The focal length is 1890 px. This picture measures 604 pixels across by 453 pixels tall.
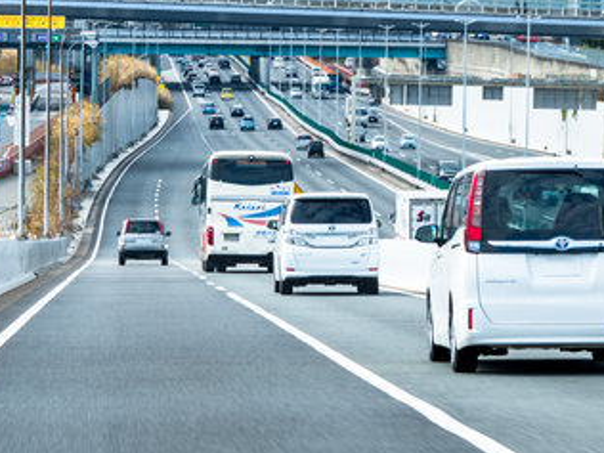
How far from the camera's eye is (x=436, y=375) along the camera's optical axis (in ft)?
52.7

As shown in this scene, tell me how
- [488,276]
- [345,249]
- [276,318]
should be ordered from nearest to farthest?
1. [488,276]
2. [276,318]
3. [345,249]

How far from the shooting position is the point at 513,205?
15.8 metres

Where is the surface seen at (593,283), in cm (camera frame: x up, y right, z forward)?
(-48, 242, 1582)

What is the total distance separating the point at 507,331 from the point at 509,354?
391 centimetres

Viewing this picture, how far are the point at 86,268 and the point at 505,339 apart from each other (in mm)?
42769

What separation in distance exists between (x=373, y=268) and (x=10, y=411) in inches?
883

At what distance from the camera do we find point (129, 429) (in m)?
12.0

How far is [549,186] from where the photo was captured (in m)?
15.8

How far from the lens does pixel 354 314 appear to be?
26.9m

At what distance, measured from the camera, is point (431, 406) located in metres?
13.4

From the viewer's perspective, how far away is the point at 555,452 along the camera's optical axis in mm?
10946

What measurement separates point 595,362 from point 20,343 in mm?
6077

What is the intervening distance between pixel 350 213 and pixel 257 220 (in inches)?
573

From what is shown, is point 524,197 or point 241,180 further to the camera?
point 241,180

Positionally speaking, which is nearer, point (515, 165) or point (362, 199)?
point (515, 165)

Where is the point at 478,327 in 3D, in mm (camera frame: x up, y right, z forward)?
(-840, 1467, 15786)

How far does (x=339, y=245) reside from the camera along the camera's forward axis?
34.6 m

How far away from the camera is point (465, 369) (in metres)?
16.3

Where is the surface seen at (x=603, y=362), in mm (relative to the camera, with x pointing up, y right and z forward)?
(-1276, 2833, 17937)

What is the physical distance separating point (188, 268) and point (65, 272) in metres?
5.00

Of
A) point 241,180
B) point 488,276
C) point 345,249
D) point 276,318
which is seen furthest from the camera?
point 241,180

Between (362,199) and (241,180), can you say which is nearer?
(362,199)
